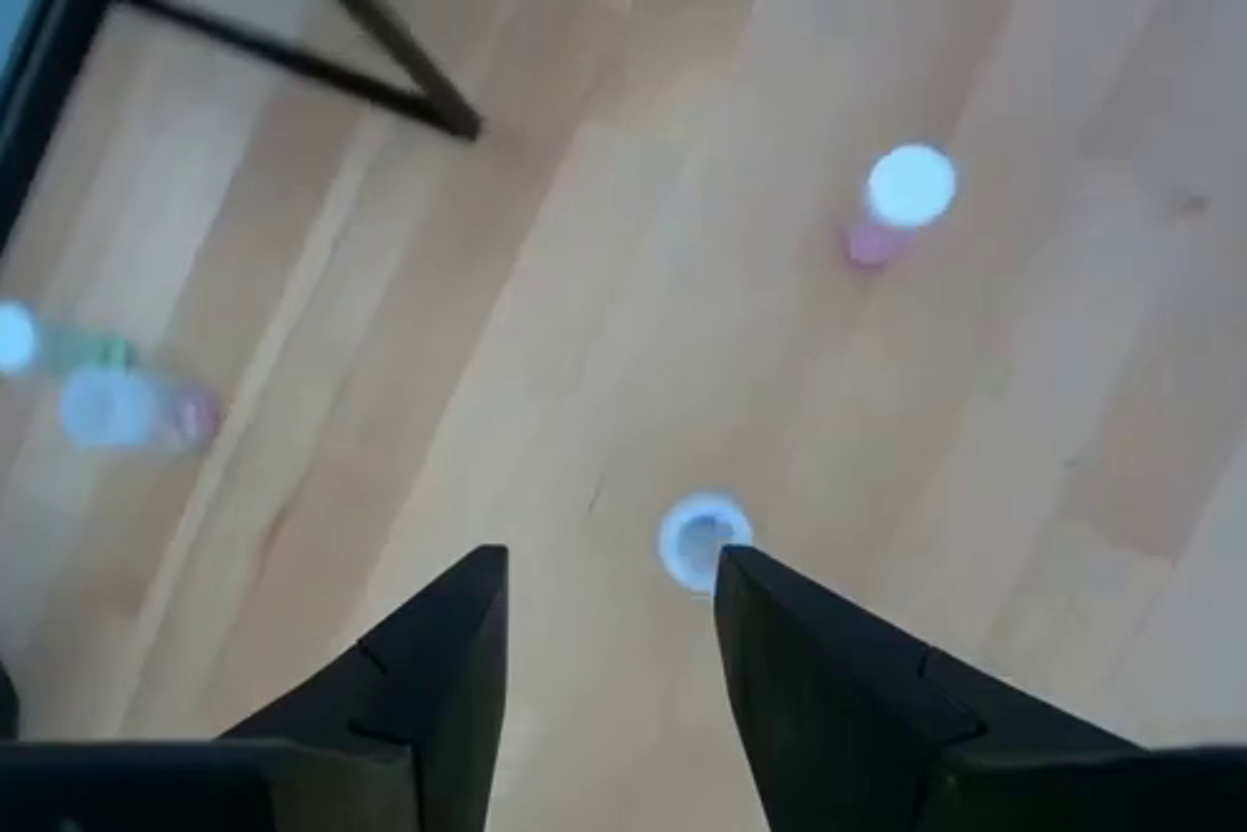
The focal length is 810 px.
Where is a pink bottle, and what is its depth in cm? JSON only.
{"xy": [912, 181], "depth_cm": 26.4}
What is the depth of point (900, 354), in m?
0.320
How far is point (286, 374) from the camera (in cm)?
36.8
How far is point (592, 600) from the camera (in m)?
0.339
